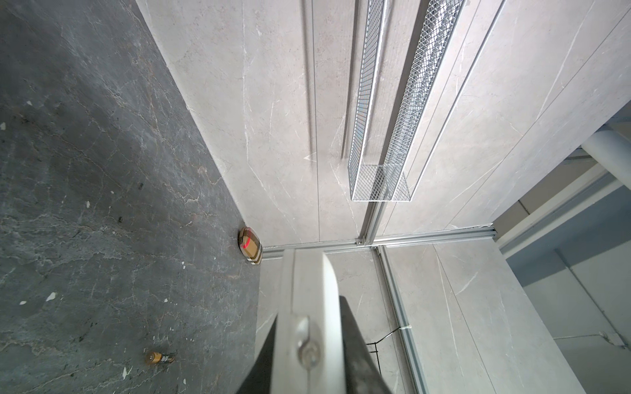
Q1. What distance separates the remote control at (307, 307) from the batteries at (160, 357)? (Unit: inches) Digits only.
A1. 12.0

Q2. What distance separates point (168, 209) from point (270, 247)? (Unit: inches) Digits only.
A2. 23.4

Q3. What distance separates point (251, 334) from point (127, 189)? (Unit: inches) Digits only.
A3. 22.1

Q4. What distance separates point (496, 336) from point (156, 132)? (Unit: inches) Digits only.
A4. 40.7

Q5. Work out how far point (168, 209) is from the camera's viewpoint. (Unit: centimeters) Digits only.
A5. 30.5

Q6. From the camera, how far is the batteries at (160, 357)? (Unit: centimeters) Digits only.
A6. 25.6

